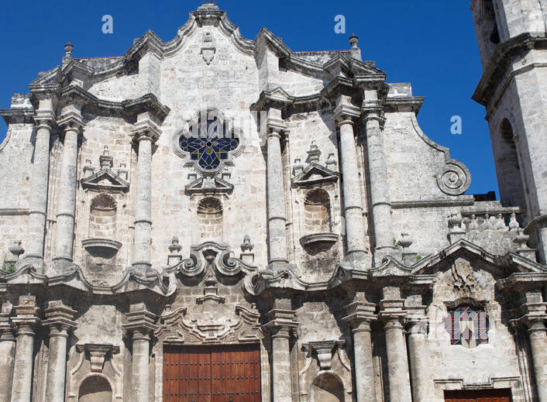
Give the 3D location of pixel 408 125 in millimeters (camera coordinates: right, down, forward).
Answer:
(3765, -2133, 20667)

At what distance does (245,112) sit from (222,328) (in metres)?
6.38

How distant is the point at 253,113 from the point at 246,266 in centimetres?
481

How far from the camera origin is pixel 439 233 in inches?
754

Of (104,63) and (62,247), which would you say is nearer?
(62,247)

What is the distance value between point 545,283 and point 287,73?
29.9 feet

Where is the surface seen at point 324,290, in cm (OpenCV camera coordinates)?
(123, 220, 1825)

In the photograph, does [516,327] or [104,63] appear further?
[104,63]

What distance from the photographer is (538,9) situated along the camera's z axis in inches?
795

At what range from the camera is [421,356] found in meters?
17.5

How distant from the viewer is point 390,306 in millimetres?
17582

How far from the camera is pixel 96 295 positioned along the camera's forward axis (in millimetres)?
18100

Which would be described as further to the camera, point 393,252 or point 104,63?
point 104,63

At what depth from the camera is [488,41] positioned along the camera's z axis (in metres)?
22.9

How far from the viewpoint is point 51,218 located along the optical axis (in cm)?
1908

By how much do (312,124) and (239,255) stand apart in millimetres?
4398

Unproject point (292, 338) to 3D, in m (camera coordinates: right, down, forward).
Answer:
(0.45, 3.33, 18.09)

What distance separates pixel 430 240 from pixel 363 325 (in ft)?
10.2

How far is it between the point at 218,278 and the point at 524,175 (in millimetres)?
8315

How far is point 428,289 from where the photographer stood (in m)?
18.1

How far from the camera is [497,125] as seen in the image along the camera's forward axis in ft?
70.9
